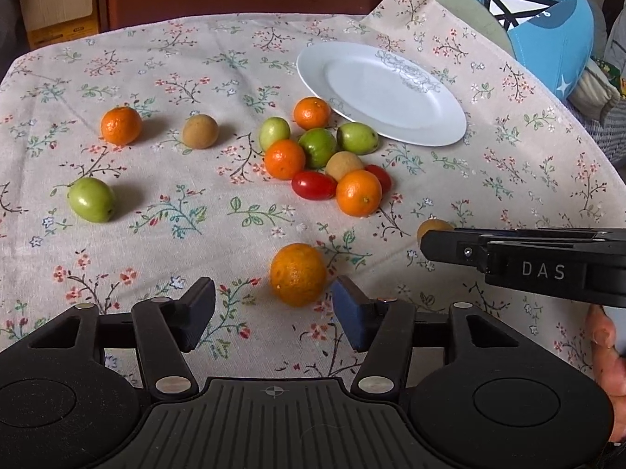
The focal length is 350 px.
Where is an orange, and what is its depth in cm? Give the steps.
Position in the image: (298, 275)
Endpoints: (288, 245), (306, 305)
Span in the image = √((306 − 288)² + (305 − 245)²) = 63 px
Physical span ≈ 3.5 cm
Depth = focal length × physical span / span in the image = 350 × 3.5 / 63 = 19.4 cm
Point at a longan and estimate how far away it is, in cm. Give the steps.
Position in the image: (200, 131)
Endpoints: (180, 131), (218, 131)
Span in the image = 218 − 180 = 38 px
Physical span ≈ 3.0 cm
Depth = focal length × physical span / span in the image = 350 × 3.0 / 38 = 27.6 cm
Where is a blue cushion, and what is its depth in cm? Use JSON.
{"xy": [520, 2], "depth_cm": 30.3}
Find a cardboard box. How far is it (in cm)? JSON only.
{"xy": [57, 2], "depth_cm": 39.4}
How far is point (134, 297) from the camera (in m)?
0.18
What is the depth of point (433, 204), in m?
0.27
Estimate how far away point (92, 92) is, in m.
0.30
